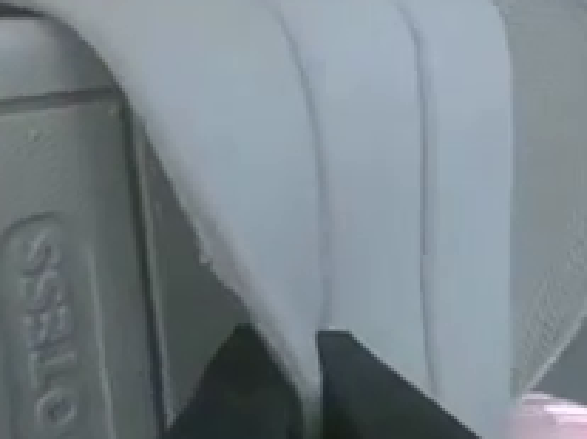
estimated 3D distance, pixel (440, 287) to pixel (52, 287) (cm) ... 5.8
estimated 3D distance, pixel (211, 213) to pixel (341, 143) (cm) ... 2.6
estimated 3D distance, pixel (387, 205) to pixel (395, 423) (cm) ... 4.7
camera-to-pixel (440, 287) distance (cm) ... 13.2
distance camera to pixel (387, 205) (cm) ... 12.4
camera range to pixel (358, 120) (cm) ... 12.0
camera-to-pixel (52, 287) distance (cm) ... 9.8
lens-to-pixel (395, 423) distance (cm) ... 8.1
